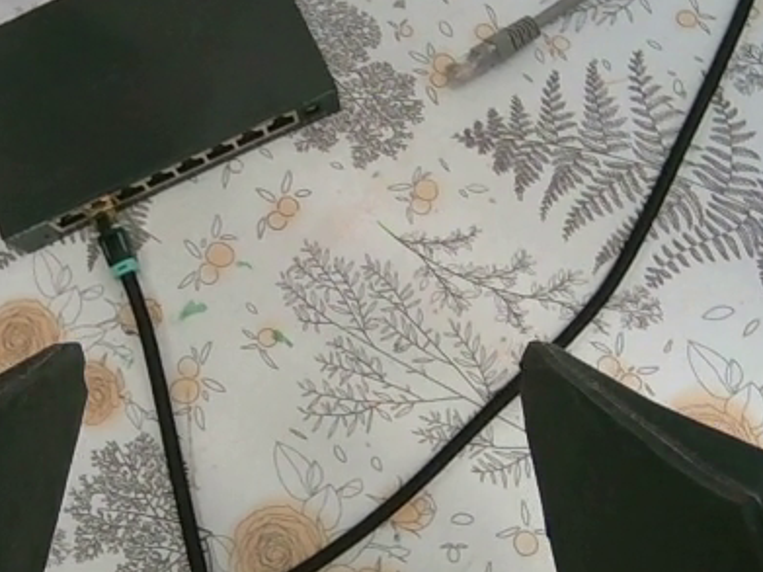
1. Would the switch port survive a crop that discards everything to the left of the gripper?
no
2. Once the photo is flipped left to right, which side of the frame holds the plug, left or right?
right
